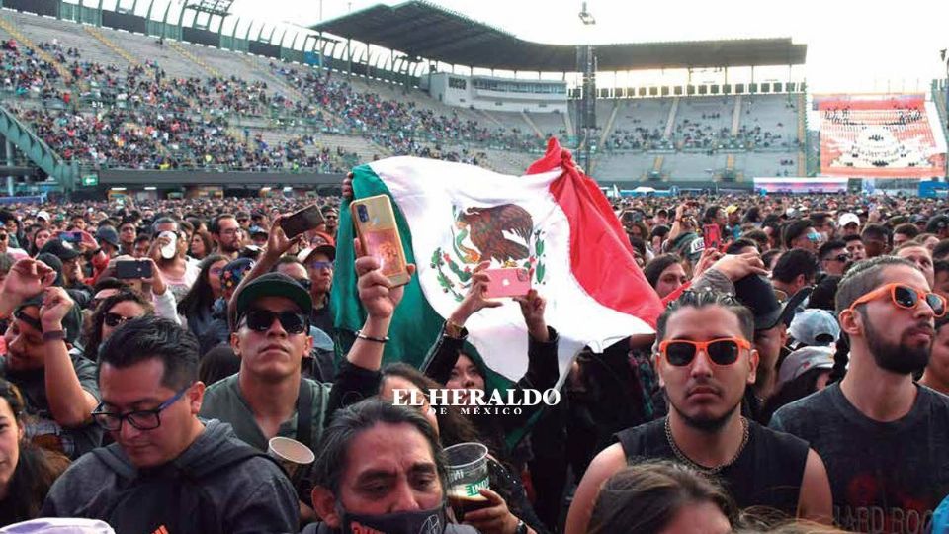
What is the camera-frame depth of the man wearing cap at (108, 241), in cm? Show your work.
Edge pixels: (100, 225), (117, 256)
Real size parallel to the image plane ≈ 36.9 cm
Size in the image = √((117 − 100)² + (256 − 225)²) = 35 px
Focal length ≈ 850 px
Distance from the camera = focal length × real size ÷ size in the image = 850 × 36.9 ÷ 35 = 896.1 cm
